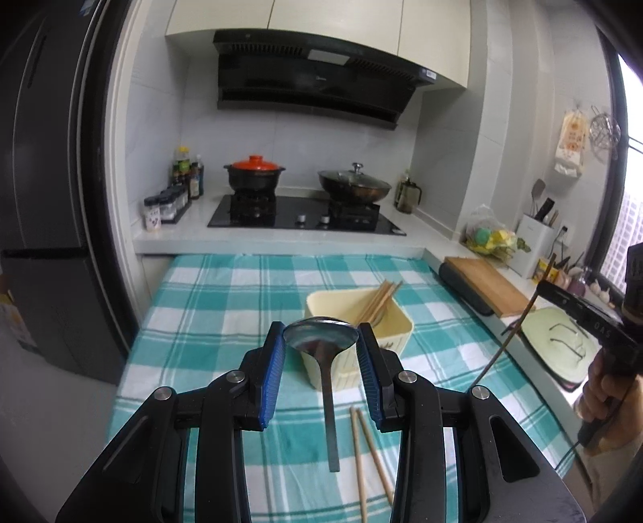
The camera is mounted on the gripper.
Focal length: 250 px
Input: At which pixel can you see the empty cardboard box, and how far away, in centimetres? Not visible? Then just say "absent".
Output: absent
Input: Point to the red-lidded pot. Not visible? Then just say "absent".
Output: (254, 172)
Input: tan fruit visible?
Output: no
